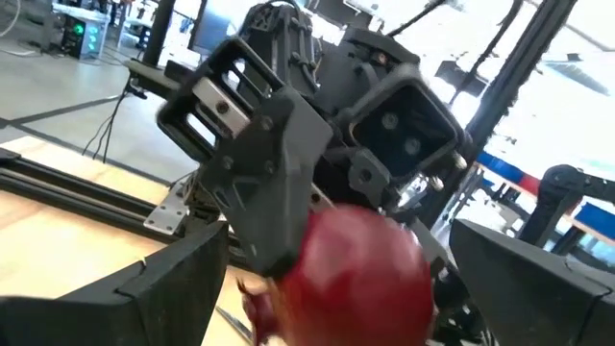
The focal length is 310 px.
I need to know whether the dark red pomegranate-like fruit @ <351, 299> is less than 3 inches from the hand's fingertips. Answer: Yes
